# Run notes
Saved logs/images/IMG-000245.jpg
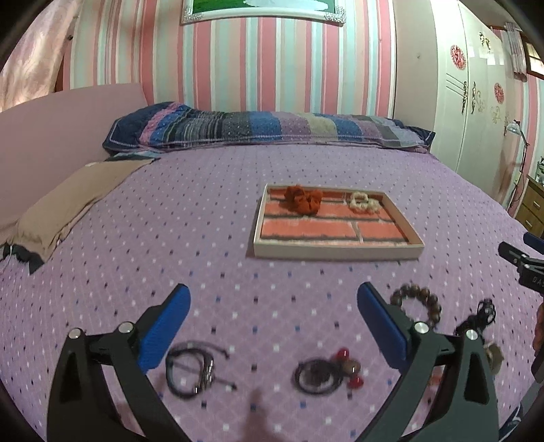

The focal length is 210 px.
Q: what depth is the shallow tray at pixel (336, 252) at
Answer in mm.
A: 340 millimetres
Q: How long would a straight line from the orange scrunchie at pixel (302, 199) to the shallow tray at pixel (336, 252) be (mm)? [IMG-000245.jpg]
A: 176 millimetres
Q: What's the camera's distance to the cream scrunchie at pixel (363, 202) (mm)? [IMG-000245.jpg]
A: 510 millimetres
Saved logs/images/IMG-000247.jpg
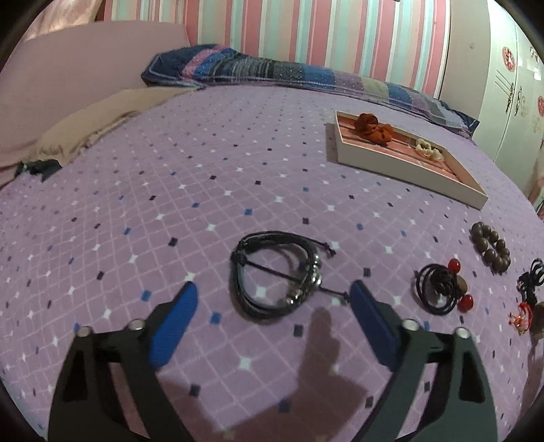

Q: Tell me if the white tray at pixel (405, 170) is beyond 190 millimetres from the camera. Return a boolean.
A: true
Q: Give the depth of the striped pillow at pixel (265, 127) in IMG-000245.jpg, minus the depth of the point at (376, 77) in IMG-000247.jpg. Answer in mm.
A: -204 millimetres
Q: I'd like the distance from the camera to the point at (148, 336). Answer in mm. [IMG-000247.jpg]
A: 61 millimetres
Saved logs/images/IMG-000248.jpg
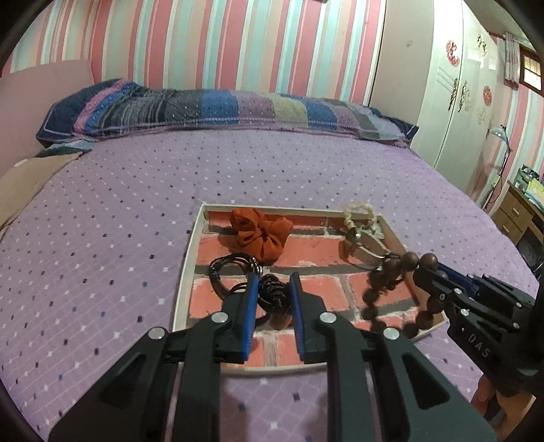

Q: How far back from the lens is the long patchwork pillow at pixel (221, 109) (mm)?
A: 783 millimetres
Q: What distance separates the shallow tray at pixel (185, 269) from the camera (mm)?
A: 222 millimetres
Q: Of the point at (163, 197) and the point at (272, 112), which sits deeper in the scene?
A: the point at (272, 112)
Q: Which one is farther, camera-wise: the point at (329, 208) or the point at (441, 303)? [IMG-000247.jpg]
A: the point at (329, 208)
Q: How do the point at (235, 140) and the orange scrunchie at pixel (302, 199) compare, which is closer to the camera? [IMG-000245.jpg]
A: the orange scrunchie at pixel (302, 199)
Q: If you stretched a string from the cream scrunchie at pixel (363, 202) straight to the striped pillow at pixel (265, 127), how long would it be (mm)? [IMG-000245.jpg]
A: 767 millimetres
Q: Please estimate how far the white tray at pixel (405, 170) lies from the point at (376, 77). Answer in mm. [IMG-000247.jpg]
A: 1637 millimetres
